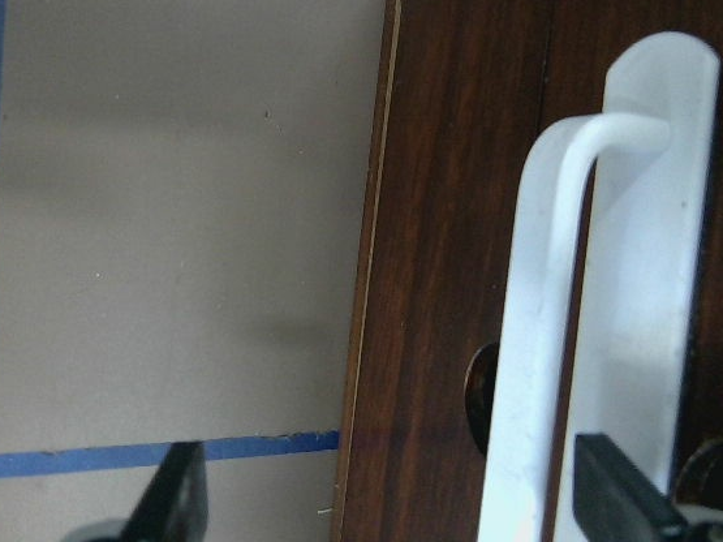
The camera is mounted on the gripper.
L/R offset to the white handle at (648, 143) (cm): 5.7 to the right
